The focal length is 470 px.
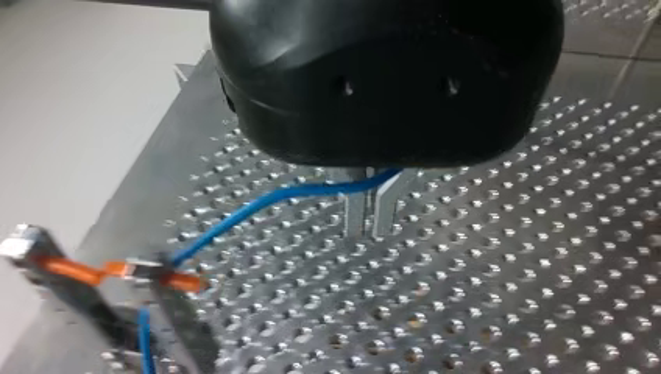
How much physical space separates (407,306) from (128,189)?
8.08 inches

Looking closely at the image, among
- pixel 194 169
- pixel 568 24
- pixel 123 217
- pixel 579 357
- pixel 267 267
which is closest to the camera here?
pixel 579 357

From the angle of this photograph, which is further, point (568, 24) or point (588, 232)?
point (568, 24)

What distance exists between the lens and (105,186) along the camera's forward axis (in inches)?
13.49

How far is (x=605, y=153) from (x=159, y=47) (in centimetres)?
41.1

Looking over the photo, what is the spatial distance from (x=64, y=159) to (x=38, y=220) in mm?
57

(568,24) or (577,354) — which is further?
(568,24)

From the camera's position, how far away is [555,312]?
26.6 cm

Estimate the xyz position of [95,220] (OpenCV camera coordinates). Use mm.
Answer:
(-156, 15, 312)

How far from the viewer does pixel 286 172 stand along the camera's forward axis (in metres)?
0.339

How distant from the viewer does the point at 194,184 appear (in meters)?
0.332

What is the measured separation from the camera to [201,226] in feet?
1.020

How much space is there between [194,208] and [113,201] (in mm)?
56

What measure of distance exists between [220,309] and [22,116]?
10.54 inches

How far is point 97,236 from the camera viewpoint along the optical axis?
1.000ft

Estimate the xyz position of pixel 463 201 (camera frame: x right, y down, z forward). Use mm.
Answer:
(87, 3, 317)

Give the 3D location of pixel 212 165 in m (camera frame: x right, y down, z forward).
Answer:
(-0.088, -0.023, 0.343)

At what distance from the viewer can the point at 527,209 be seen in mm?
312

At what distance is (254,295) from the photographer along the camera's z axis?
27.6cm

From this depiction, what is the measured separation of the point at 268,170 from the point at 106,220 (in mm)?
111

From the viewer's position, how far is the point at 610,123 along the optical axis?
363mm

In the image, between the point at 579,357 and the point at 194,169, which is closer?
the point at 579,357

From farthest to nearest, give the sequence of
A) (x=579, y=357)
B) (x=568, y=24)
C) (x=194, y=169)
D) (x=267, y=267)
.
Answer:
1. (x=568, y=24)
2. (x=194, y=169)
3. (x=267, y=267)
4. (x=579, y=357)
